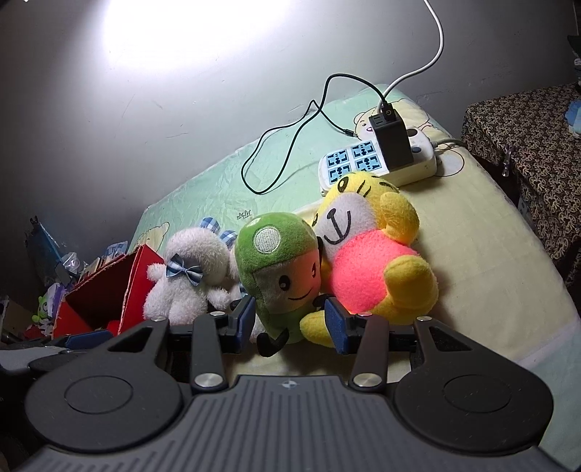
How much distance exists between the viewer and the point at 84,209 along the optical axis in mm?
703

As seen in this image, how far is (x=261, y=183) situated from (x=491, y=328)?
0.439 meters

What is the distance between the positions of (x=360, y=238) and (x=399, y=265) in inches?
2.64

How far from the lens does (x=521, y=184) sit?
1.418ft

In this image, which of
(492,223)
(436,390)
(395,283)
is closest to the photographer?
(436,390)

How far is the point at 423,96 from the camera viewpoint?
571 mm

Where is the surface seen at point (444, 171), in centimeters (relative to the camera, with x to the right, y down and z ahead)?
(20.7, -8.7, 31.8)

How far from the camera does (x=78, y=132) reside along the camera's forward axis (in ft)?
1.726

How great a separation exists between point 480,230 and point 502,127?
0.433 metres

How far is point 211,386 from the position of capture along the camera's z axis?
0.054m

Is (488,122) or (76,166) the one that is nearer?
(488,122)

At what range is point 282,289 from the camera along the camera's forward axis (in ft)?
0.730

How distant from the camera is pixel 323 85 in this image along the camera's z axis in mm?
551

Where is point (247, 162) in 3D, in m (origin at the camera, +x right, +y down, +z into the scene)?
(-0.099, -0.163, 0.586)

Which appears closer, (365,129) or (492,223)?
(492,223)

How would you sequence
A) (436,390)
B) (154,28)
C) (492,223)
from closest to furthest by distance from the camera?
(436,390) < (492,223) < (154,28)

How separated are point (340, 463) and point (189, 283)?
0.856 ft

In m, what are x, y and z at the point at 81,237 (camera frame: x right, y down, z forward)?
(-0.777, 0.007, 0.782)

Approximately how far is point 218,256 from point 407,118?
15.44 inches

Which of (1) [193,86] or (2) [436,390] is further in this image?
(1) [193,86]

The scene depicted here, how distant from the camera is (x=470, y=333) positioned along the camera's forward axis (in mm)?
197

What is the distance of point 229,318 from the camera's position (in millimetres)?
106

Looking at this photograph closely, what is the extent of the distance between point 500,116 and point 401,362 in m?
0.649
